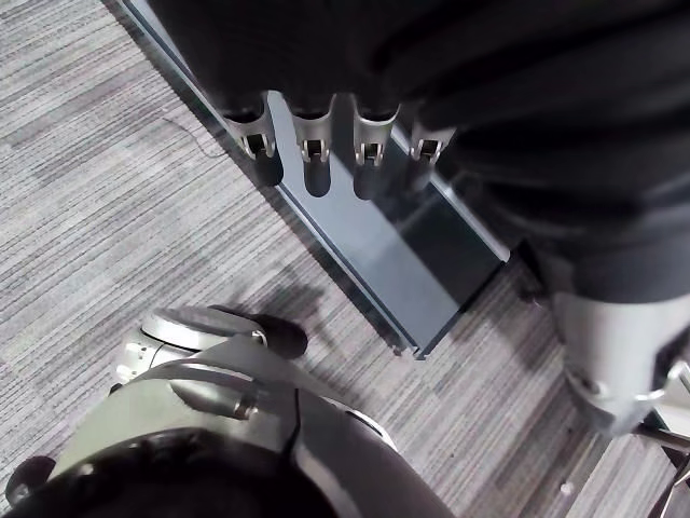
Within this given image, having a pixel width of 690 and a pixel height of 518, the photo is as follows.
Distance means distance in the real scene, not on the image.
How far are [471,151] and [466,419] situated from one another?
0.688 m

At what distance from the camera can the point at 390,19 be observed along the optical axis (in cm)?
5.6

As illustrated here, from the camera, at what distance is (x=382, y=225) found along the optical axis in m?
0.533

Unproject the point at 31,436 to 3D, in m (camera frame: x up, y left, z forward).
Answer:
(-0.248, 0.477, 0.475)

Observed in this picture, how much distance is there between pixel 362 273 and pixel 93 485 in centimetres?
41.9

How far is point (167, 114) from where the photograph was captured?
0.604 metres

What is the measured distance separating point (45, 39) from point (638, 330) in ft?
2.912

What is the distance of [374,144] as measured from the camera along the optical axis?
145 millimetres

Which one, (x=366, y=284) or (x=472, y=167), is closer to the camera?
(x=472, y=167)

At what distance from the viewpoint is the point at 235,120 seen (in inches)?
4.49

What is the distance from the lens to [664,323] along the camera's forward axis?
0.080m

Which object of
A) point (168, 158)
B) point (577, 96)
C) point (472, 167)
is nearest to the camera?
point (577, 96)

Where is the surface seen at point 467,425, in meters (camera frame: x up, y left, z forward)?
(-0.310, -0.220, 0.648)

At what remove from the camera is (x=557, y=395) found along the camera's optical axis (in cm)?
72.6

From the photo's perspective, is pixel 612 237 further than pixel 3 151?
No

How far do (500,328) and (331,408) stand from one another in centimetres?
65.5

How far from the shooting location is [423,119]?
0.076 metres

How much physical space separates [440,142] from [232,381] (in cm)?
13.5

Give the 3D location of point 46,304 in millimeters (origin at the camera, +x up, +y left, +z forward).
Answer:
(-57, 479, 507)

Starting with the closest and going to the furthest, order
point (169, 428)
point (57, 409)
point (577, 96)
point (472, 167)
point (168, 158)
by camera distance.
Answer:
point (577, 96) < point (472, 167) < point (169, 428) < point (57, 409) < point (168, 158)

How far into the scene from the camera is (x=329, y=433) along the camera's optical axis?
0.129 meters

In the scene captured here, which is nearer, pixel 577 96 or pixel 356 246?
pixel 577 96

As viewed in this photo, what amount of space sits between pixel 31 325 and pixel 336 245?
0.481m
